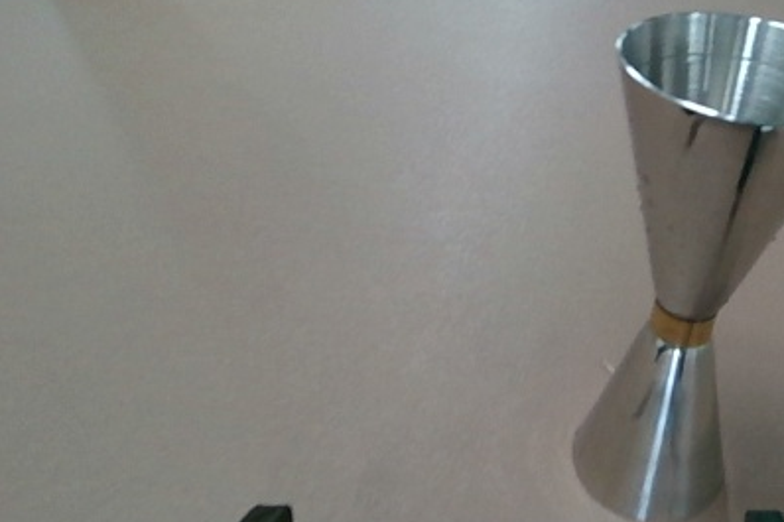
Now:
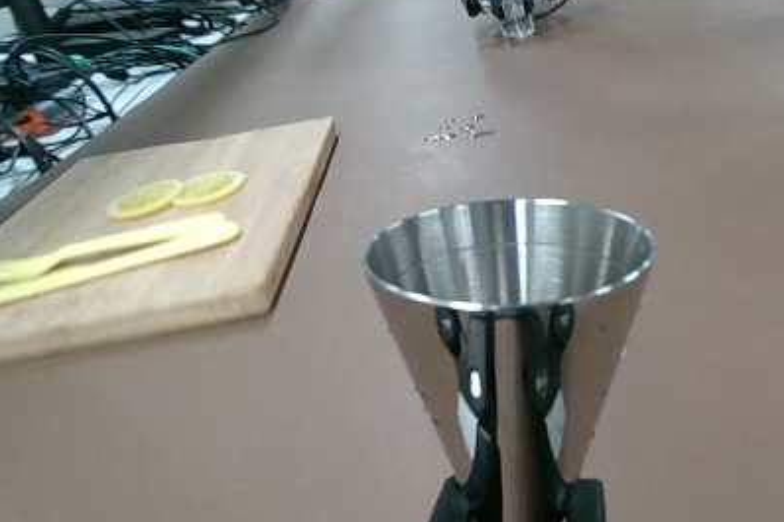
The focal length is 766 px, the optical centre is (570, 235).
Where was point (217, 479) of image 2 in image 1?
[242, 54]
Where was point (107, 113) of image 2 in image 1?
out of view
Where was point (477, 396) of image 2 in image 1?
moved
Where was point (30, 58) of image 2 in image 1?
out of view
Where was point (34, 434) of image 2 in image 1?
out of view
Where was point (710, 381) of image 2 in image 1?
hidden
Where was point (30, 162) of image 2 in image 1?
out of view
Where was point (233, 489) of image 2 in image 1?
[253, 63]
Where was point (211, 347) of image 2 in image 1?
out of view
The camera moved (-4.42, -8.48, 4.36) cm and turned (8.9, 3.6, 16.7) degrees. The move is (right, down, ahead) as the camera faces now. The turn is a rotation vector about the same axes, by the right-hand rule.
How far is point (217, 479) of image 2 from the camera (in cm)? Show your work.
Match in image 1: (242, 54)
Lens distortion: small
With the camera's turn undone = (242, 54) rotated by (-8.9, -3.6, -16.7) degrees = (167, 280)
Parallax in y = 280 - 479 = -199 px
Pixels from centre = 280 - 235 = 45 px
Depth = (focal length × move down - pixels from centre × move ahead) / parallax = (766 × (-8.48) - 45 × 4.36) / (-199) = (-6495.68 - 196.2) / (-199) = -6691.88 / (-199) = 33.6 cm
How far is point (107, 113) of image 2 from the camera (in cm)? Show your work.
Match in image 1: out of view, so can't triangulate
Depth by eye ≈ 91.5 cm
